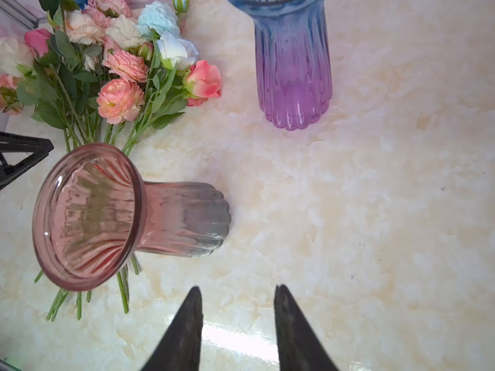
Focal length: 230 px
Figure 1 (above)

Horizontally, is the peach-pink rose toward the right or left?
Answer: left
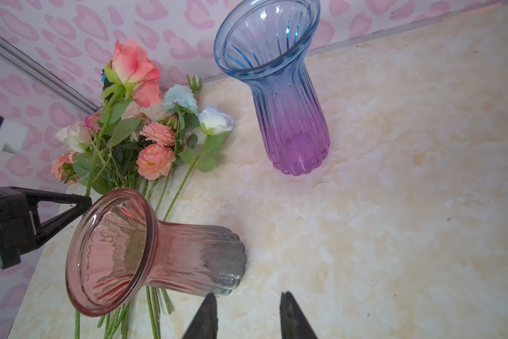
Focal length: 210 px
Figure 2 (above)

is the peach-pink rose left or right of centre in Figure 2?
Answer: left
